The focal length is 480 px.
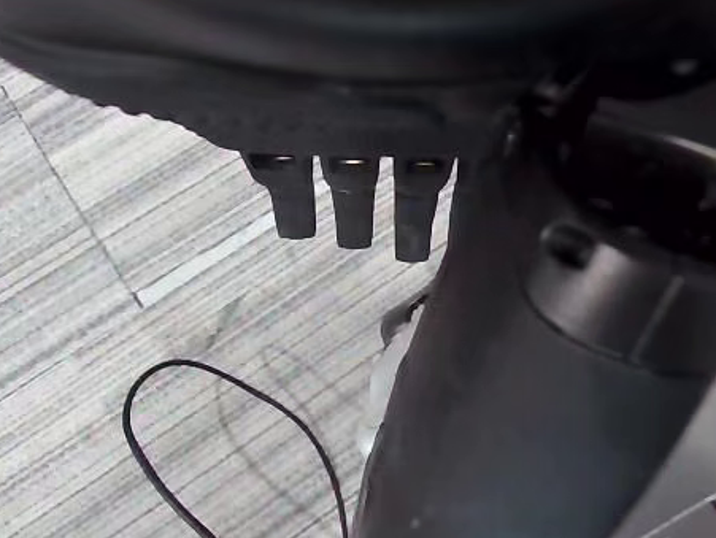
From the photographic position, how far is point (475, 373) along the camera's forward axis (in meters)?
0.071

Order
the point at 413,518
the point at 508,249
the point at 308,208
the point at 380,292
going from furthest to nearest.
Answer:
the point at 380,292 → the point at 308,208 → the point at 413,518 → the point at 508,249

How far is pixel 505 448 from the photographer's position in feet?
0.233

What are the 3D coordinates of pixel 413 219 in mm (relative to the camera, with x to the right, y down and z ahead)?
(17, -15, 145)

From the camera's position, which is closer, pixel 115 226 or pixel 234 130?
pixel 234 130

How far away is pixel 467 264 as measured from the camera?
76 millimetres

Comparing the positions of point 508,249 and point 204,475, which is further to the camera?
point 204,475

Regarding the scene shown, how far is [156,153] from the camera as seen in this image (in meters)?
0.623

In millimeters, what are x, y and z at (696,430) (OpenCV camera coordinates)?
(114, 55, 152)

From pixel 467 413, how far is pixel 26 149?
72.7 centimetres

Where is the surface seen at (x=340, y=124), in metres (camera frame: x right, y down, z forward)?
(-0.002, -0.022, 0.073)

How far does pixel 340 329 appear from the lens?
1.949ft

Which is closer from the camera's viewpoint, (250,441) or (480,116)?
(480,116)

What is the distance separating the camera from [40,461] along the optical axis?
63.4 centimetres

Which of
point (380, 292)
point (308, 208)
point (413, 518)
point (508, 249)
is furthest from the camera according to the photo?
point (380, 292)

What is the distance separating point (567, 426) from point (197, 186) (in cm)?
60.9

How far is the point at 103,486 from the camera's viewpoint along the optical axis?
2.058ft

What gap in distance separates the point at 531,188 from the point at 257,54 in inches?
1.38

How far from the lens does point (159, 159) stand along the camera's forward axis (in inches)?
24.51

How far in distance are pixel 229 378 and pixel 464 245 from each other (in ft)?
1.886

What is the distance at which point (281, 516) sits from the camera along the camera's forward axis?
23.34 inches

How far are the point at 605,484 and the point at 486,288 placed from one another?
0.106 feet

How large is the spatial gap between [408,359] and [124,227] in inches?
23.86
